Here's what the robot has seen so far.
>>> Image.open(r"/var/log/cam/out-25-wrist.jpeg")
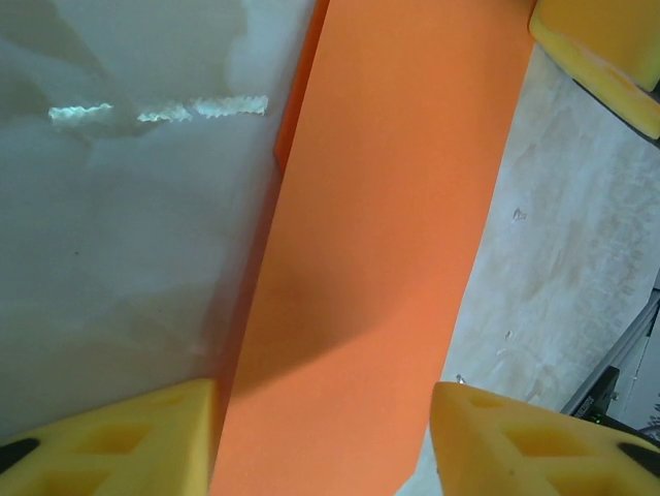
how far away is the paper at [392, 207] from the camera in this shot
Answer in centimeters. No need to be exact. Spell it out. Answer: Twelve centimetres
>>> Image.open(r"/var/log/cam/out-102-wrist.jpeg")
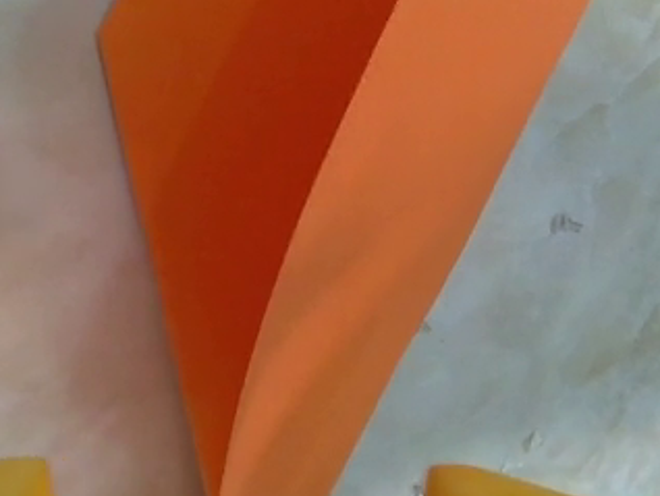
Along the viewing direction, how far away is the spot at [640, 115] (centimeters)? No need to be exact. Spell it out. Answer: Twenty-two centimetres
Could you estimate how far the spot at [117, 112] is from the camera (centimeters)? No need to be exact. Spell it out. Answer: Eleven centimetres
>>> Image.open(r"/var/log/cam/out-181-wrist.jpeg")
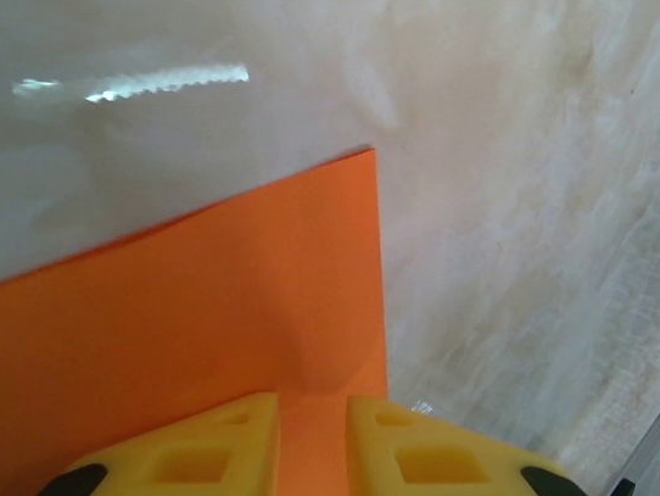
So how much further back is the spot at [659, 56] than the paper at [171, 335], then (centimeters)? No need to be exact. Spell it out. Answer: Eleven centimetres
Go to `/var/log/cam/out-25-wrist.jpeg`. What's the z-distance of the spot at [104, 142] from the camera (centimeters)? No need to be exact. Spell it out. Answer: Seven centimetres
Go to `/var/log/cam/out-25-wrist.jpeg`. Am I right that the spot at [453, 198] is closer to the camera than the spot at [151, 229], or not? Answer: No
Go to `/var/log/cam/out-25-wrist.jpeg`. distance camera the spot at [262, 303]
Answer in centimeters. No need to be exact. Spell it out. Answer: Ten centimetres
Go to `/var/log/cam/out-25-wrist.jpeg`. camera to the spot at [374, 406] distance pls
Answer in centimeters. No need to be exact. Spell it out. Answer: Fourteen centimetres
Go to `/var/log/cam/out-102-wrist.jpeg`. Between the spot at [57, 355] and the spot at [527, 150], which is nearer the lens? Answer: The spot at [57, 355]
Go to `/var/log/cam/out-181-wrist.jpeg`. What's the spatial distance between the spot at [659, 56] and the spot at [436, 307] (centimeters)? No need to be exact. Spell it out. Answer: Fourteen centimetres
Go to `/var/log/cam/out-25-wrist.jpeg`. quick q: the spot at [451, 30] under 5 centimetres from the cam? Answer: No
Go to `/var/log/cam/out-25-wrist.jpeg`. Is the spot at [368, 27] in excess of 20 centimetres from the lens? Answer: No
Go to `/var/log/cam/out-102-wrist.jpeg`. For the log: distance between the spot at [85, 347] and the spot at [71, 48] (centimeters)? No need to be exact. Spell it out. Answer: Five centimetres
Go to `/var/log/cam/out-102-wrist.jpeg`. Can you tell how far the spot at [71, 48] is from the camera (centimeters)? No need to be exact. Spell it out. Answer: Eleven centimetres
